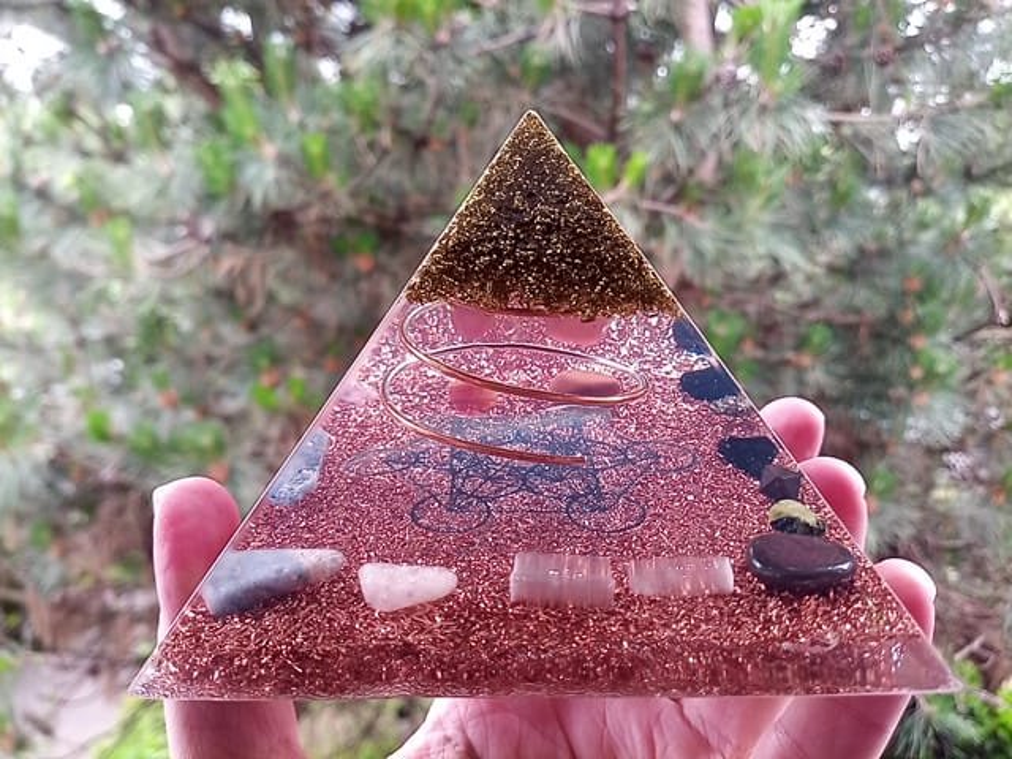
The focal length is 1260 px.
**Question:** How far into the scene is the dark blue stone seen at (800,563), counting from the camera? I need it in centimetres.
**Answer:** 22.6 cm

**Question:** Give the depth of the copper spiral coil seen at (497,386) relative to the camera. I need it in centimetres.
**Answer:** 25.1 cm

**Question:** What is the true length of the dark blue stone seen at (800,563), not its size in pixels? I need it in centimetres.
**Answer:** 1.9 cm

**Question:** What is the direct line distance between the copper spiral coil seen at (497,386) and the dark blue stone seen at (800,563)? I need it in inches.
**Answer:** 2.7 in

